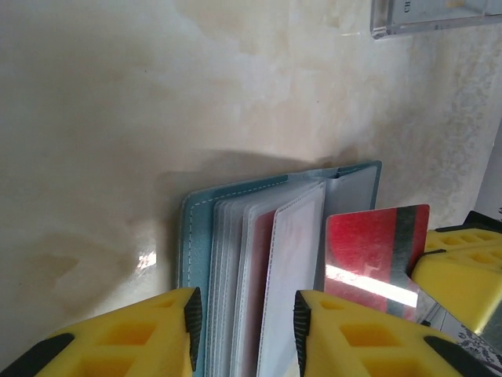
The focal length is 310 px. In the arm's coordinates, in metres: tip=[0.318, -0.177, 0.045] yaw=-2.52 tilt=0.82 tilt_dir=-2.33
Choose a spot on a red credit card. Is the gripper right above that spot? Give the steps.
Red credit card: pixel (375, 247)
Where the gripper would land: (203, 275)
Offset right in the picture ≈ 0.088 m
Offset up in the picture ≈ -0.013 m, after correcting for the viewing angle (in raw pixels, the point is above the landing spot)
Picture right, in the arm's axes = (cos(yaw), sin(yaw)) = (cos(-2.52), sin(-2.52)) = (-0.813, -0.582)
Picture up, in the arm's axes = (-sin(yaw), cos(yaw)) = (0.582, -0.813)
Move = offset right * picture right + offset up * picture up = 0.088 * (-0.813, -0.582) + (-0.013) * (0.582, -0.813) = (-0.079, -0.041) m
Goal = tip + move = (0.318, -0.177) + (-0.079, -0.041) = (0.239, -0.218) m
Distance to move = sqrt((-0.079)^2 + (-0.041)^2) = 0.089 m
Lined up (within 0.02 m)? 0.089 >= 0.02, so no
